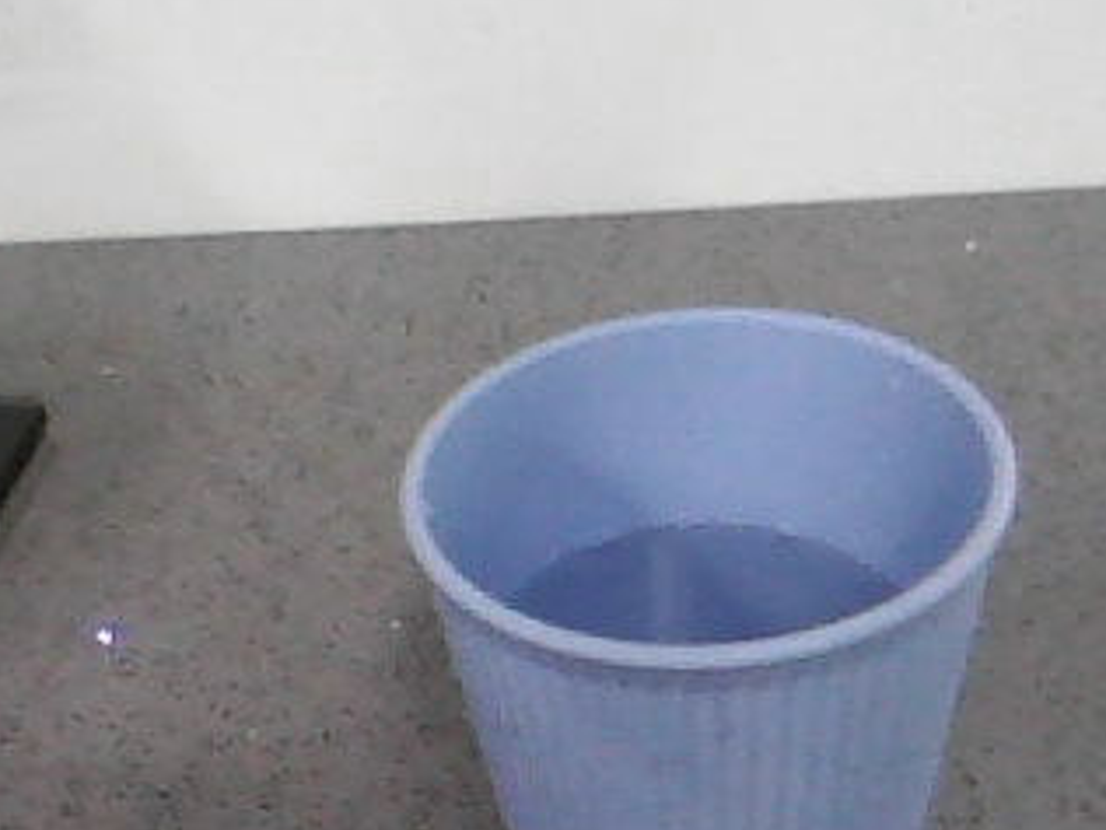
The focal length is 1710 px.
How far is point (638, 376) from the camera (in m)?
0.270
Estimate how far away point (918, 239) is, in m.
0.474
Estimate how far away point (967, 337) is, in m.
0.436
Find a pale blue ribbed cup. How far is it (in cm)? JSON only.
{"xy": [715, 800], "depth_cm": 22.7}
